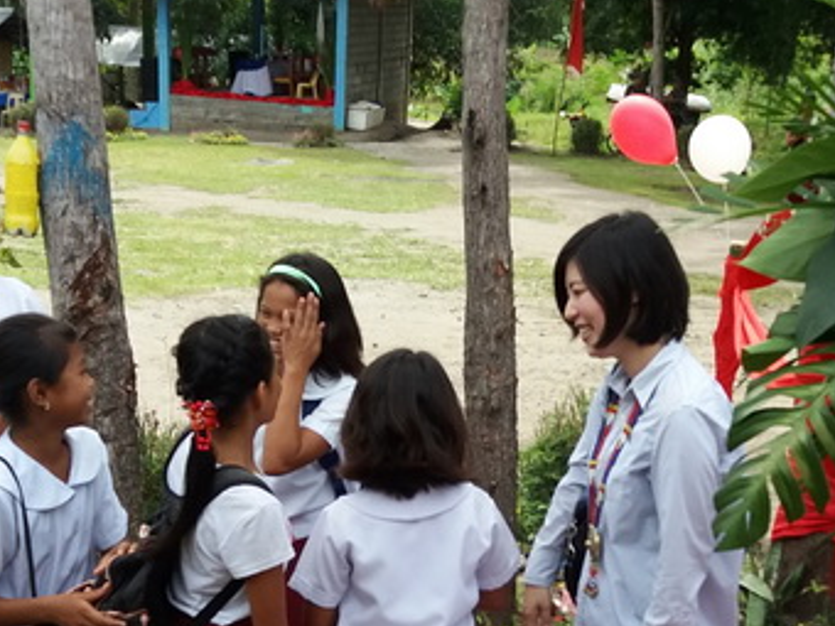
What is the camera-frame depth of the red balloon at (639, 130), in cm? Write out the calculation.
Edge pixels: (644, 95), (644, 164)
Physical size across the view ≈ 18.3 cm
Size in pixels = 164 − 95 = 69 px
Focal length ≈ 1560 px
Depth = focal length × physical size ÷ size in pixels = 1560 × 18.3 ÷ 69 = 413.7 cm
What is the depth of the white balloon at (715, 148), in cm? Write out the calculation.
Edge pixels: (719, 114), (719, 183)
Physical size across the view ≈ 16.9 cm
Size in pixels = 183 − 114 = 69 px
Depth = focal length × physical size ÷ size in pixels = 1560 × 16.9 ÷ 69 = 382.1 cm
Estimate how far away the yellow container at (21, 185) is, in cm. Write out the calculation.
Edge pixels: (22, 121), (21, 236)
Physical size across the view ≈ 37.2 cm
Size in pixels = √((22 − 21)² + (236 − 121)²) = 115 px
Depth = focal length × physical size ÷ size in pixels = 1560 × 37.2 ÷ 115 = 504.6 cm
